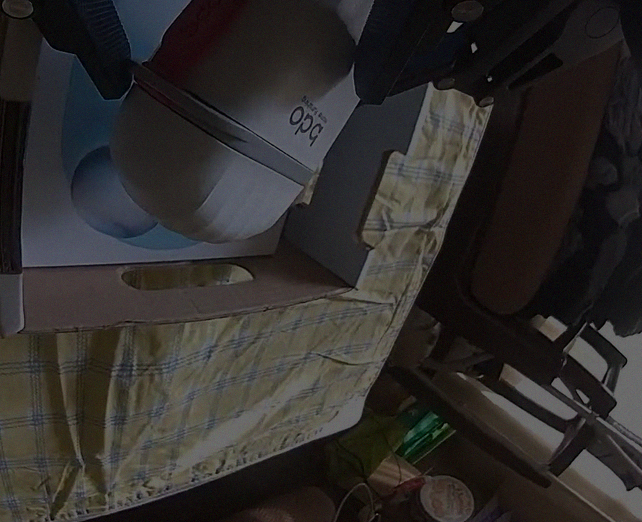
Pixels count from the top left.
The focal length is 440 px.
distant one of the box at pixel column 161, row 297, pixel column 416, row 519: Pixel column 416, row 519.
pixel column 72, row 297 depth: 14.5 cm.
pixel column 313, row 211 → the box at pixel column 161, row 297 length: 10.9 cm.
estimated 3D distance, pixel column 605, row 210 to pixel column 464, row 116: 67.2 cm.
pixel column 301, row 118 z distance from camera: 11.7 cm.
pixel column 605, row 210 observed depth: 81.7 cm.
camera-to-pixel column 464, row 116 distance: 36.8 cm.
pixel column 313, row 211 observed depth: 24.9 cm.
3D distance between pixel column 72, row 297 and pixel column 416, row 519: 163.8 cm.
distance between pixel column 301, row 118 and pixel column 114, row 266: 11.1 cm.
